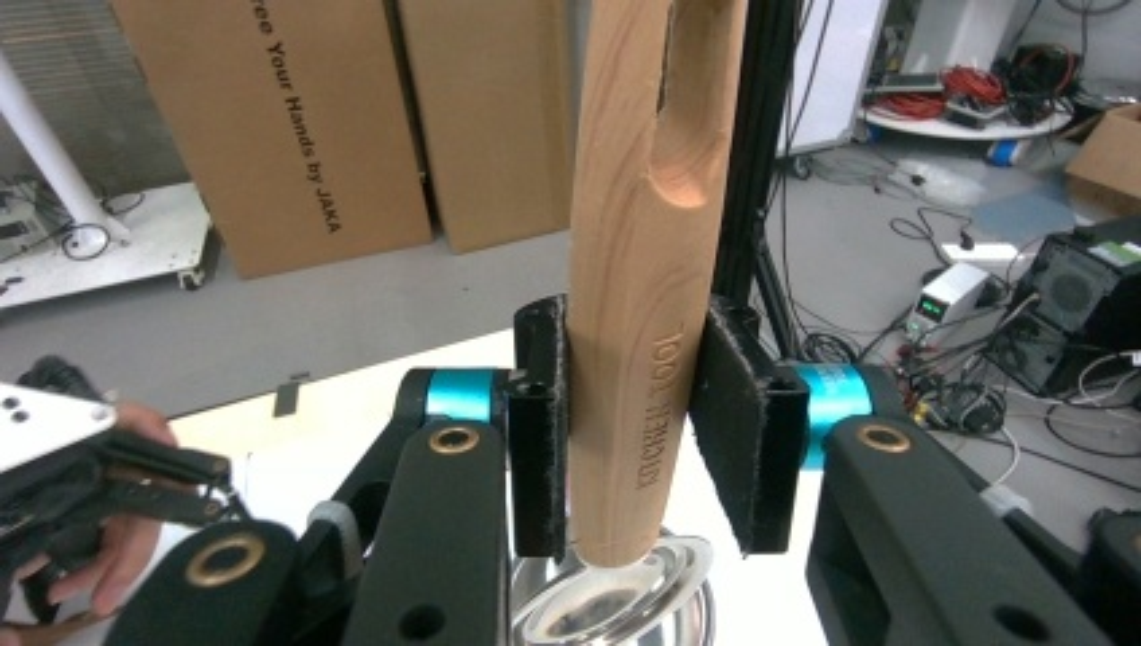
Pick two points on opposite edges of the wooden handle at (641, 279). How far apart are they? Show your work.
Physical size ≈ 2.1 cm
Edges: (572, 273), (709, 286)
Size in pixels = √((709 - 572)² + (286 - 273)²) = 138 px
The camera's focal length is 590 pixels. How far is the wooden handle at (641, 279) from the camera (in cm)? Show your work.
Depth = focal length · physical size / size in pixels = 590 · 2.1 / 138 = 9.0 cm
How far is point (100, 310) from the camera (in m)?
1.75
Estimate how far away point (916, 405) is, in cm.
131.7
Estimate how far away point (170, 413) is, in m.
1.43
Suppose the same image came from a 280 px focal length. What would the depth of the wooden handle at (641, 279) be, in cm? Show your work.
Depth = focal length · physical size / size in pixels = 280 · 2.1 / 138 = 4.3 cm
